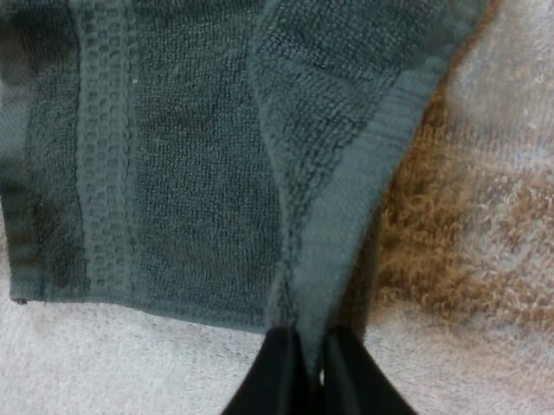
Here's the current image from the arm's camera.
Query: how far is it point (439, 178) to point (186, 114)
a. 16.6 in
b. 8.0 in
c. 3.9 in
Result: c
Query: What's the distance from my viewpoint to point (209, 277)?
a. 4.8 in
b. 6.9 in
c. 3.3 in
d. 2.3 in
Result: b
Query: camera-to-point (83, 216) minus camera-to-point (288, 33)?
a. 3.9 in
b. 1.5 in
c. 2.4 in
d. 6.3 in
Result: b
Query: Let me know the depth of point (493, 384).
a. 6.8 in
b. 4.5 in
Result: a
